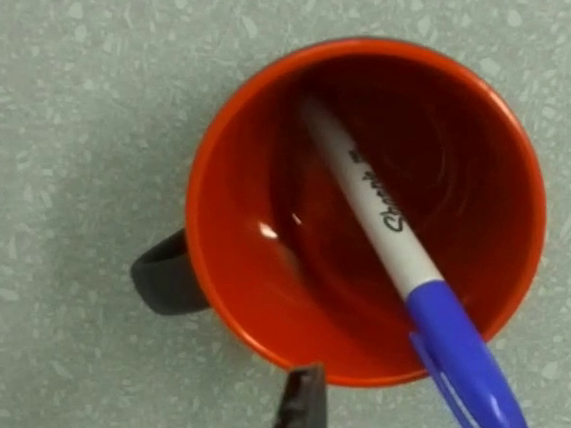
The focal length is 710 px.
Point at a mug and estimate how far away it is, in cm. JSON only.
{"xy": [269, 259], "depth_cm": 21.9}
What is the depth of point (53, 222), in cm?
26.1
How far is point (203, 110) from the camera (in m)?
0.245
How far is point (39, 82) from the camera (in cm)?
24.2
